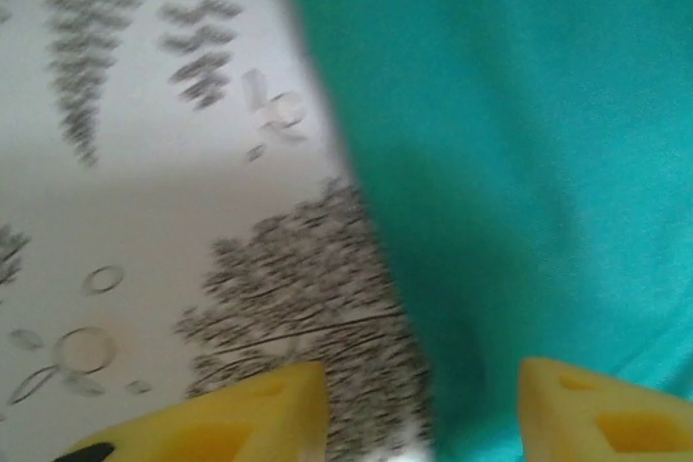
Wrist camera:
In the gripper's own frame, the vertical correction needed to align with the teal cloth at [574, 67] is 48 mm up.
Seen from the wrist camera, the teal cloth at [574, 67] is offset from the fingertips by 32 mm to the right.
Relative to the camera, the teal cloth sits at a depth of 109 mm.
